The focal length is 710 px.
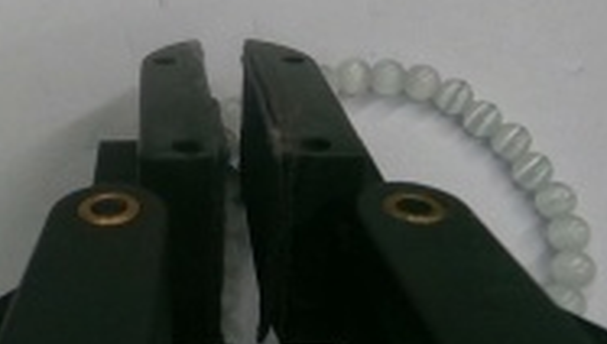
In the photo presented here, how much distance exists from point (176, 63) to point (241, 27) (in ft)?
0.08

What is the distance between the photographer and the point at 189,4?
120mm

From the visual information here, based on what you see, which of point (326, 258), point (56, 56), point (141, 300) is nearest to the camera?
point (141, 300)

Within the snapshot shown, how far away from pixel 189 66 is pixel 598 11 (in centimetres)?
8.5

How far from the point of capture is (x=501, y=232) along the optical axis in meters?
0.12

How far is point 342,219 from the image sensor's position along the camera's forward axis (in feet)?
0.27

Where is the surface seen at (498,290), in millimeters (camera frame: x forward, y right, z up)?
(68, 17, -11)

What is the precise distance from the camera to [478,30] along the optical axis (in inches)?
5.27

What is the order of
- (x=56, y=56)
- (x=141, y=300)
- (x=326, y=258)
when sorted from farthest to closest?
(x=56, y=56), (x=326, y=258), (x=141, y=300)

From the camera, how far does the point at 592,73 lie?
0.14 metres

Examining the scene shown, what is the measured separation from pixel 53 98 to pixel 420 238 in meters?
0.06

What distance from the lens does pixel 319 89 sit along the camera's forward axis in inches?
3.76

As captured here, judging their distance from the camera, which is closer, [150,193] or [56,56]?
[150,193]

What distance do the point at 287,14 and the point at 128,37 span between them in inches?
1.13

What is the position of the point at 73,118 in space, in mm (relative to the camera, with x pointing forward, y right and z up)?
(106, -36, 8)

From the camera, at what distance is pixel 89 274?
64 millimetres

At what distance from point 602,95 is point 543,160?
0.02 m

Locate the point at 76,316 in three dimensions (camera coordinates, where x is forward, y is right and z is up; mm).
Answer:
(59, -20, -13)

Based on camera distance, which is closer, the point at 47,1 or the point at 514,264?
the point at 514,264

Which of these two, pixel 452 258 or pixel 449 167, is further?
pixel 449 167

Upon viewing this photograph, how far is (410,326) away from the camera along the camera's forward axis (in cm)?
6.6

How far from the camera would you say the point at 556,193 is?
0.12m
